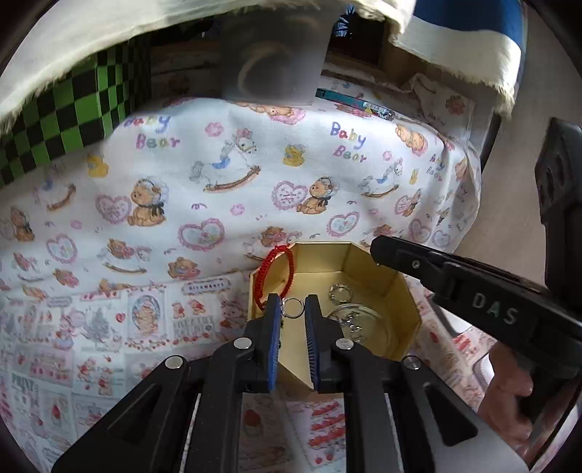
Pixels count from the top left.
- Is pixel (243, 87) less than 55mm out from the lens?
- No.
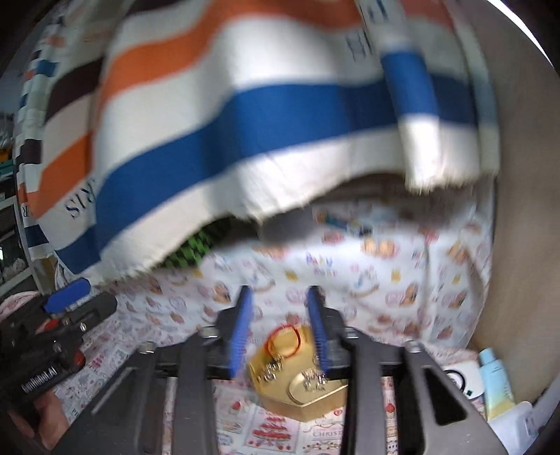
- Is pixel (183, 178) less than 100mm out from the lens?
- No.
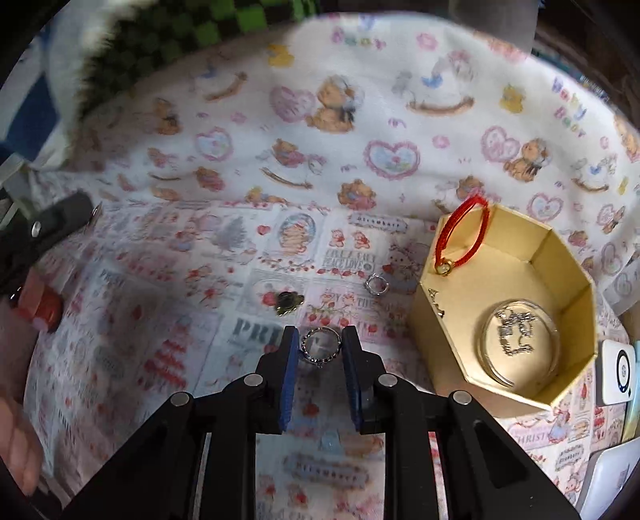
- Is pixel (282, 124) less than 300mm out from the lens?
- Yes.
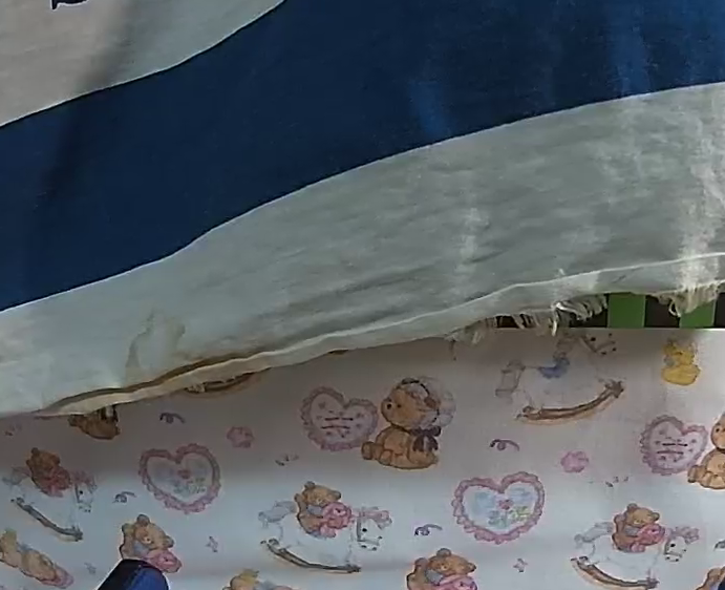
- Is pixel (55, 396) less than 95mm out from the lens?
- No.
